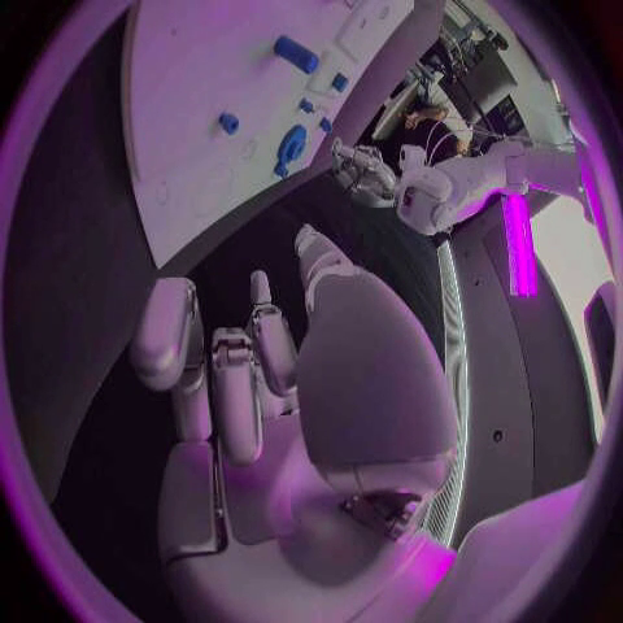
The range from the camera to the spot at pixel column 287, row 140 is 8.5 inches.
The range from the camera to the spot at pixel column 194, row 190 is 5.7 inches.
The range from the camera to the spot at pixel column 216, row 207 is 8.0 inches.
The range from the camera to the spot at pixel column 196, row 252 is 9.7 inches.
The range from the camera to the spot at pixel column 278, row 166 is 10.3 inches.
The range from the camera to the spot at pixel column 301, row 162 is 13.6 inches.
